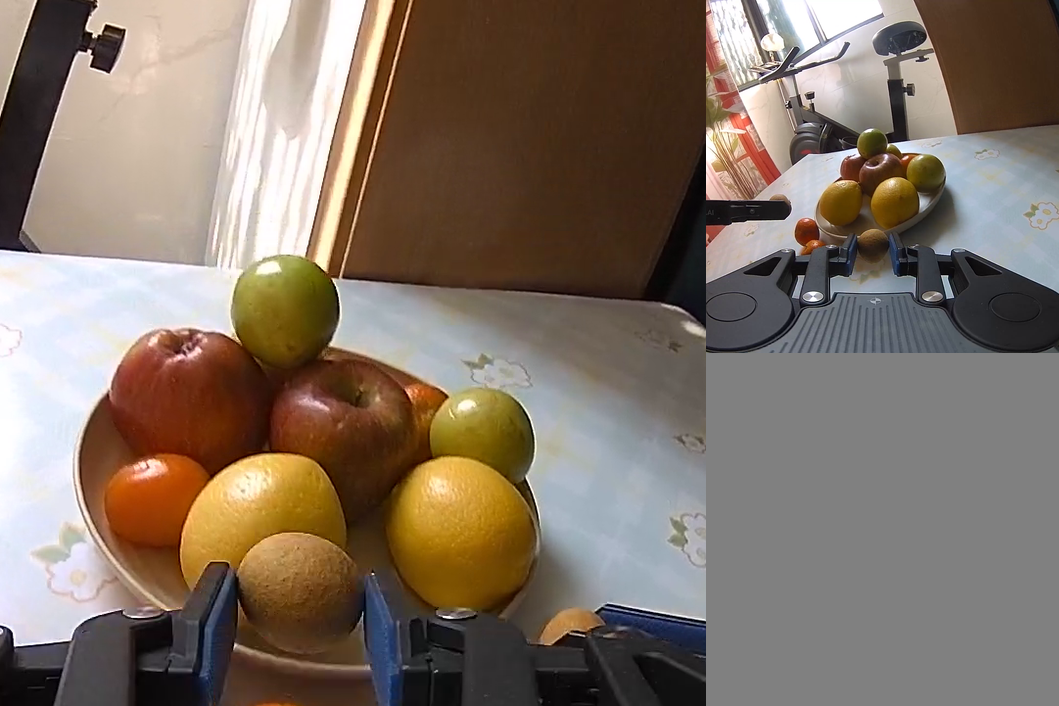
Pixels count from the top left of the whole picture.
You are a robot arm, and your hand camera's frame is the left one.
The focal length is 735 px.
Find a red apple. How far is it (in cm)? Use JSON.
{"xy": [344, 426], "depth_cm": 27.9}
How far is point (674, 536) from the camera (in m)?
0.353
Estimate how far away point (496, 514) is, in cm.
26.1
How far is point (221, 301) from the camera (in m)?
0.456
